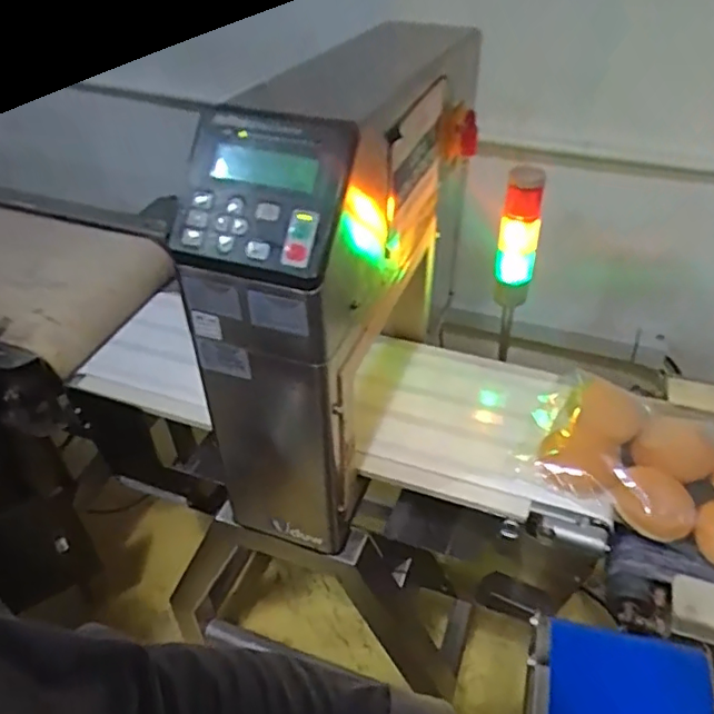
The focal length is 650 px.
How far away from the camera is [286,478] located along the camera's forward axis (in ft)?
2.651

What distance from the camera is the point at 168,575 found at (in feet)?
5.177

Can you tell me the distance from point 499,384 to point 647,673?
527 mm

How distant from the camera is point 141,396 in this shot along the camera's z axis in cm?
96.0

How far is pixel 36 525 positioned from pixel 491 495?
33.36 inches

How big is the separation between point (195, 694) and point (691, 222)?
5.307ft

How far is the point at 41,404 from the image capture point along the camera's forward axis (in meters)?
1.001

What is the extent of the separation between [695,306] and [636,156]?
448 millimetres

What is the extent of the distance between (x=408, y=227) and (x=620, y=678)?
1.732ft

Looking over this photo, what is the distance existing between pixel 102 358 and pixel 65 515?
13.42 inches

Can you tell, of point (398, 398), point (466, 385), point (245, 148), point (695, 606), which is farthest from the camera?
point (466, 385)

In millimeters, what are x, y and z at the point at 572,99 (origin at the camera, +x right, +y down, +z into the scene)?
(436, -522, 1322)

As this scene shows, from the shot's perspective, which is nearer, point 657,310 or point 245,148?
point 245,148

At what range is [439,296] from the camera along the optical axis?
133.0cm

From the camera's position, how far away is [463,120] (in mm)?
851

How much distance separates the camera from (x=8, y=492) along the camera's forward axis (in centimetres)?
118.1

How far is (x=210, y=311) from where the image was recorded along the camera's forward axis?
65.2cm

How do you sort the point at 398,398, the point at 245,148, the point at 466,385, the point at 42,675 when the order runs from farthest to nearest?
1. the point at 466,385
2. the point at 398,398
3. the point at 245,148
4. the point at 42,675

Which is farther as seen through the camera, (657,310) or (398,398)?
(657,310)

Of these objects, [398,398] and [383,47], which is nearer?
[383,47]

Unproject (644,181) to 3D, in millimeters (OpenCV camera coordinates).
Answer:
(686, -418, 1556)

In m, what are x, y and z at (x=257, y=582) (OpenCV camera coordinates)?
(-0.232, 0.526, 1.523)

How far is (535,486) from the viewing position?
808 millimetres
